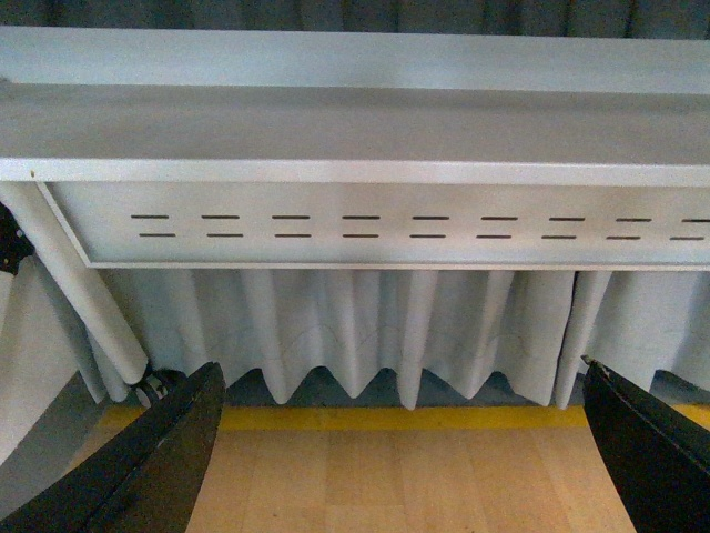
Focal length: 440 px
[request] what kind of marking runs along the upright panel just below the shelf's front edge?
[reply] it has two rows of short, dark horizontal slots.
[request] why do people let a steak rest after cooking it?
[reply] resting helps the meat hold on to its juices when you slice it.
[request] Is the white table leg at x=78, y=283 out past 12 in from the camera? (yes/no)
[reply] yes
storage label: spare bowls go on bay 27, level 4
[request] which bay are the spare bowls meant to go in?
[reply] bay 27
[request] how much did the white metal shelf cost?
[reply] i can't tell the price of the shelf from a photo.
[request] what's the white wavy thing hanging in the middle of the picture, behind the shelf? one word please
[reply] curtain
